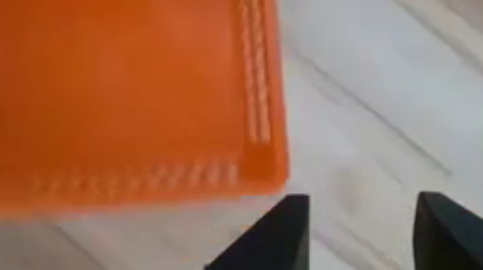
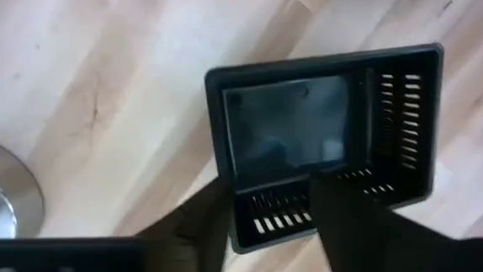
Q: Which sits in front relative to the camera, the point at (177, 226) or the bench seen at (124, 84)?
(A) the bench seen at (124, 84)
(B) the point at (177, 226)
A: (B) the point at (177, 226)
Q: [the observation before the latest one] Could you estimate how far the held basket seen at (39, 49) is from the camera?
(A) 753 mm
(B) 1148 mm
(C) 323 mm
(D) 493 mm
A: (C) 323 mm
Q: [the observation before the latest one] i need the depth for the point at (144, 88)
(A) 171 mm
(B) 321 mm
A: (B) 321 mm
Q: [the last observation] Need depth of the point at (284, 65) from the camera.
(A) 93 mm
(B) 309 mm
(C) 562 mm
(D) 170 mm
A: (D) 170 mm
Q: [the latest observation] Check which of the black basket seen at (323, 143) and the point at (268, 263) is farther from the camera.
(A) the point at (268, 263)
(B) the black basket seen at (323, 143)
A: (A) the point at (268, 263)
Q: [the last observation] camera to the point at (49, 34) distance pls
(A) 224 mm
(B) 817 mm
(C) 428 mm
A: (A) 224 mm
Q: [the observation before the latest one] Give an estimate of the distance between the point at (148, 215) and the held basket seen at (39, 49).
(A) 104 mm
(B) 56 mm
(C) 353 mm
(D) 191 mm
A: (A) 104 mm
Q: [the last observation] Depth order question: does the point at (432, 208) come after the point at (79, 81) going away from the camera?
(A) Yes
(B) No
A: (A) Yes
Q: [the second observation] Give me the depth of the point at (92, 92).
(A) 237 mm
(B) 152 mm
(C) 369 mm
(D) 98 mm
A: (A) 237 mm
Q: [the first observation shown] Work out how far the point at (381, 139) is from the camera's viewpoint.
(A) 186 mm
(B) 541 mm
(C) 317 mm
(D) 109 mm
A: (C) 317 mm
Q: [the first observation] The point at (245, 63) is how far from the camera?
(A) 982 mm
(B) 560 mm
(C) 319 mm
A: (C) 319 mm
